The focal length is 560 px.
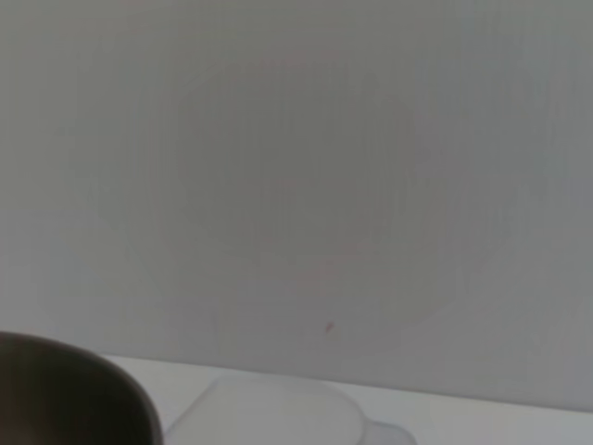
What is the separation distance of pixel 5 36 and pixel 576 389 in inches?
17.67

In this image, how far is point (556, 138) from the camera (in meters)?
0.33

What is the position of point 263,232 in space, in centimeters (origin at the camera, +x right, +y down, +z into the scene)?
(-2.7, 0.6, 38.5)

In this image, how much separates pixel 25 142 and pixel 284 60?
7.71 inches

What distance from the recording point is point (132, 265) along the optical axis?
412mm

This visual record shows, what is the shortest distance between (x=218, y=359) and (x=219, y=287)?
5.8 centimetres

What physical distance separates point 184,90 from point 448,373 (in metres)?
0.26

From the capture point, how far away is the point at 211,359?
0.42 metres

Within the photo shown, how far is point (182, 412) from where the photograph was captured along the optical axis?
1.248 ft

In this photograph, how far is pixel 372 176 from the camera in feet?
1.18

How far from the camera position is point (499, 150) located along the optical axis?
1.120ft

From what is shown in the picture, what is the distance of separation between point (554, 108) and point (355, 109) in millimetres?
116

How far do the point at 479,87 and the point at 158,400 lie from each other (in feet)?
0.96

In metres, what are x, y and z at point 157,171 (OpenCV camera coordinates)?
(-0.100, -0.036, 0.387)

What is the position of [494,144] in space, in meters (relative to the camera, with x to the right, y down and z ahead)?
(0.116, -0.048, 0.341)

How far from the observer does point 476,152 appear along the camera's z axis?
344 millimetres

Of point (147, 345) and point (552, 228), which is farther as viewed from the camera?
point (147, 345)

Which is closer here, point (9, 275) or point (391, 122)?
point (391, 122)

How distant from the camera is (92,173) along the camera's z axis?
396 millimetres

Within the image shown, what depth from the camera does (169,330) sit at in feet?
1.39
